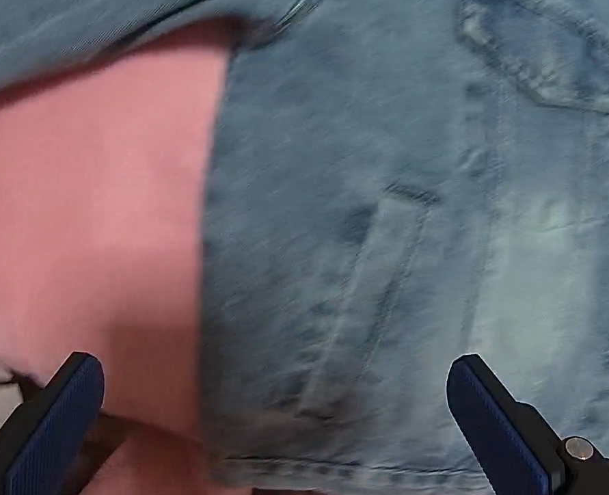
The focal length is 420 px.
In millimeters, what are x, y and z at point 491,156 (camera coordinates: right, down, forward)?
(120, -57, 244)

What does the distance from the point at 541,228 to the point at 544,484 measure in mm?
219

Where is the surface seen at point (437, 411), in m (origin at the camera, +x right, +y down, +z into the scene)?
(0.087, 0.106, 0.247)

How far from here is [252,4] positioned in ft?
0.70

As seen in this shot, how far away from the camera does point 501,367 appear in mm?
248

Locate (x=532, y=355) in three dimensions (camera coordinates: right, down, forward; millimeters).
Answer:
(156, 73, 249)

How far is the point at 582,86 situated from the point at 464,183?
131 millimetres

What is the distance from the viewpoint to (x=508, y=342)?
0.812 feet

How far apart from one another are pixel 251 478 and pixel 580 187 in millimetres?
298

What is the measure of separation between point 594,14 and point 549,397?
0.965 ft

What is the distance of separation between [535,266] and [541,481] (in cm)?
21.0

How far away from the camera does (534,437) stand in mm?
78

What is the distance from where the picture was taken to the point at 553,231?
246mm

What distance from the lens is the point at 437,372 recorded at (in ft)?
0.81

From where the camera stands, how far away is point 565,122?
0.24 meters

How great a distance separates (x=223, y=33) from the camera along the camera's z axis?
0.23 metres

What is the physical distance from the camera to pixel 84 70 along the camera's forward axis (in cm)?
22.2
